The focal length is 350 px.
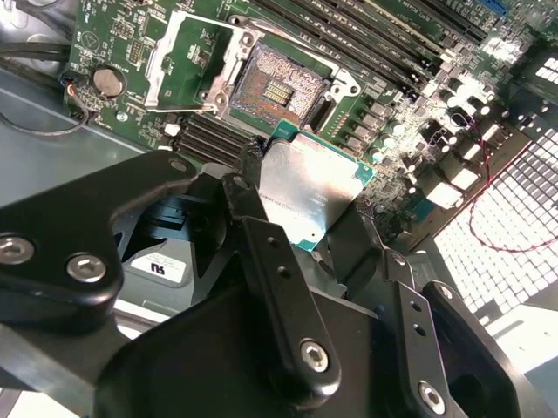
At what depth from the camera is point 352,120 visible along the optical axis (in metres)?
0.264

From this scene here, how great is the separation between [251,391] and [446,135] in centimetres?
25.7

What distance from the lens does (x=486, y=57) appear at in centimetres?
23.5

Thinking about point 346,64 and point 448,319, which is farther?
point 346,64

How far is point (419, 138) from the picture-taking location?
0.272 metres

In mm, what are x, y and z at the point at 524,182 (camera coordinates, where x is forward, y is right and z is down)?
(227, 164, -17)

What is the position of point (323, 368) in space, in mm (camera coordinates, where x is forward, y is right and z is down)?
(62, 8, 29)

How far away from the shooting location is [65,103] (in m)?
0.261

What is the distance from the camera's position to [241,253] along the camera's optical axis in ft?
0.289

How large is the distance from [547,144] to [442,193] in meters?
0.072

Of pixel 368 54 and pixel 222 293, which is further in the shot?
pixel 368 54

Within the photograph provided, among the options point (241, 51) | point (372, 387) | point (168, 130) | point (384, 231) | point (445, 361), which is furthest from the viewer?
point (384, 231)

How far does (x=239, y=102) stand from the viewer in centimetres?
25.5

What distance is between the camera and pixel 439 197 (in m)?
0.268

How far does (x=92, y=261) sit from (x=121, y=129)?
0.790 feet

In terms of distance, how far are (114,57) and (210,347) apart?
0.805 ft

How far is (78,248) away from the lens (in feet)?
0.213
